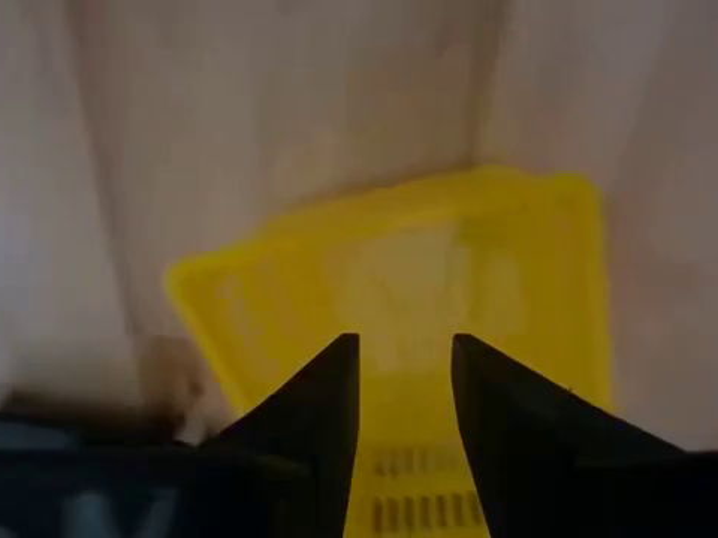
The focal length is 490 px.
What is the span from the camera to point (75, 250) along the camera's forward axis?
19.9 centimetres

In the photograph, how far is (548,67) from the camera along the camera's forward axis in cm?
14.8

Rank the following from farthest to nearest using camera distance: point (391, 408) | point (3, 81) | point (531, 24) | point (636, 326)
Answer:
point (391, 408) > point (636, 326) > point (3, 81) > point (531, 24)

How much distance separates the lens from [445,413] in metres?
0.224

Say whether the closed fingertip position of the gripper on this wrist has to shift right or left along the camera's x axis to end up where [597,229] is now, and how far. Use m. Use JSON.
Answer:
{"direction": "right", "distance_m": 0.073}

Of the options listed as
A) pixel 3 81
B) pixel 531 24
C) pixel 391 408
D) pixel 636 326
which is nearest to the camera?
pixel 531 24

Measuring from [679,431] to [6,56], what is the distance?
0.308 m

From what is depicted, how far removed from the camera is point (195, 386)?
23.2 cm

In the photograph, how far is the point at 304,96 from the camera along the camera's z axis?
0.159 metres

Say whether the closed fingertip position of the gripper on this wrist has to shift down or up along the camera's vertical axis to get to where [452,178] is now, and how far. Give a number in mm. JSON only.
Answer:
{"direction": "up", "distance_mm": 52}

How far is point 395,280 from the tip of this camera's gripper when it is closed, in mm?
80

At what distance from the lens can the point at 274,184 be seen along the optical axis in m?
0.176

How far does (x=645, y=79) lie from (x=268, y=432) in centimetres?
15.3

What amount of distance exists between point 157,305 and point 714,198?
21.7 centimetres

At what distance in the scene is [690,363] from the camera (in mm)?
199

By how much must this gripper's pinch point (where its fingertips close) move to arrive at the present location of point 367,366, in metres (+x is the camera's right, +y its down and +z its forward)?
(-0.008, 0.022, 0.101)

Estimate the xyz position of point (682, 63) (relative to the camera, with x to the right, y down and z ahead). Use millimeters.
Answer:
(97, -62, 143)

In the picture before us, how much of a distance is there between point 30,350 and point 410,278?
0.185 m

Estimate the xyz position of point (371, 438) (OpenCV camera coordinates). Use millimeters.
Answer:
(6, 81, 229)

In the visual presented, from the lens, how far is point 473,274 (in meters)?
0.183

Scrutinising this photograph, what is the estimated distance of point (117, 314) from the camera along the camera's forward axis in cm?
21.4

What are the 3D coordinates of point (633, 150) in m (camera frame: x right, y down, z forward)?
(0.090, -0.039, 0.157)

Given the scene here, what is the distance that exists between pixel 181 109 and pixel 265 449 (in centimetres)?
14.1

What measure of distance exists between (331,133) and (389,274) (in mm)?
57

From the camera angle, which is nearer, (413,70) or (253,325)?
(413,70)

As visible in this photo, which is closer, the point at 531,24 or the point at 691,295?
the point at 531,24
